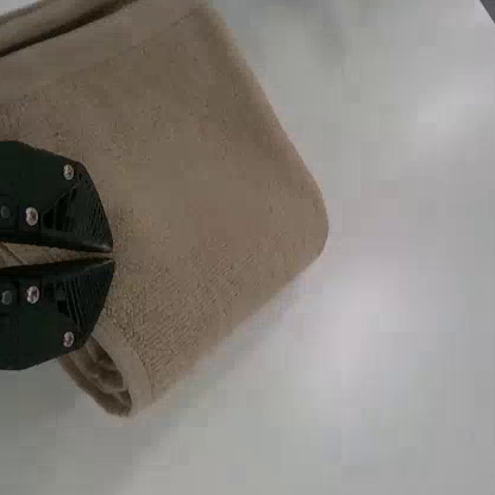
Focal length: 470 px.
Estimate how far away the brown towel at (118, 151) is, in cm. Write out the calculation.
True size ≈ 17.6 cm
Edge pixels: (53, 37), (224, 335)
Size in pixels = √((224 − 53)² + (335 − 37)²) = 344 px
Distance = focal length × true size ÷ size in pixels = 470 × 17.6 ÷ 344 = 24.0 cm
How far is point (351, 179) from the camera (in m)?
0.407
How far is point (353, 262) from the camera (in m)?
0.384
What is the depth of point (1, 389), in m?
0.222
